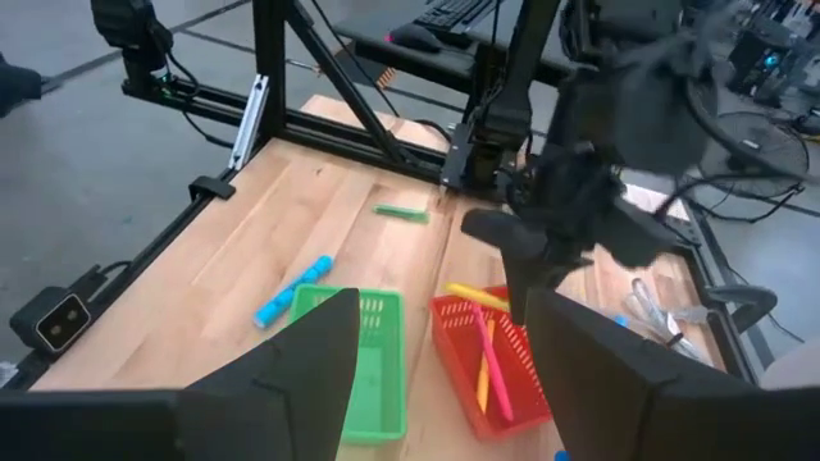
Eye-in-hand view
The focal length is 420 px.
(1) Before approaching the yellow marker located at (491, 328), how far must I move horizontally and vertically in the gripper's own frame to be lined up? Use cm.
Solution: 9.1 cm right, 22.3 cm down
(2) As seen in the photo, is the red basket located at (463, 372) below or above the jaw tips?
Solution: below
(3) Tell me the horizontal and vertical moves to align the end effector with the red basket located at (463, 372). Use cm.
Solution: 4.5 cm right, 21.0 cm down
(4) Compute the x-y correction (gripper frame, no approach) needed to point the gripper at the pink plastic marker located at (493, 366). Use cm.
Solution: 8.2 cm right, 23.0 cm down
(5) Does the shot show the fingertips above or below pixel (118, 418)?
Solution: above
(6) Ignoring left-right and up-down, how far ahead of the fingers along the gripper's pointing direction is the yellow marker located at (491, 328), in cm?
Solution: 32.7 cm
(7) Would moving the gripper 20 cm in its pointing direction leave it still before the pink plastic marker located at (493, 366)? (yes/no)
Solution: yes
